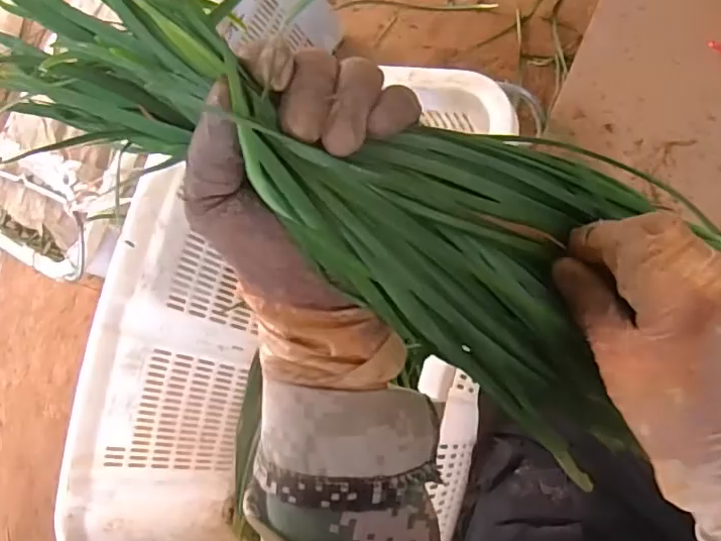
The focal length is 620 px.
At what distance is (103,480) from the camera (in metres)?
0.76

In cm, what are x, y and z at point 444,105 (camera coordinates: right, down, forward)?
(8.6, -17.7, 64.5)

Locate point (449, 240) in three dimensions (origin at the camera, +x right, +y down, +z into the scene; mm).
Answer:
(37, -13, 258)

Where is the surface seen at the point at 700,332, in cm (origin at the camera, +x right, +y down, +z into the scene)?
(12.4, 2.1, 20.2)

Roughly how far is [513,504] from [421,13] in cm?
93.8

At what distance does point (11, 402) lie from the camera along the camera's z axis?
4.591ft

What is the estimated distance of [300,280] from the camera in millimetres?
265

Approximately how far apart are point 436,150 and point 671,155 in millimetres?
394

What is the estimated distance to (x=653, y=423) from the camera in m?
0.22

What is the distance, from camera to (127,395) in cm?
78.2

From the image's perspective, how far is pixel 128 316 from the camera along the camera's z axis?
2.544 ft

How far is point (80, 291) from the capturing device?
1336 mm

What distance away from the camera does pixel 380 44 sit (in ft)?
3.66

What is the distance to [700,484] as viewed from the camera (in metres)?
0.21
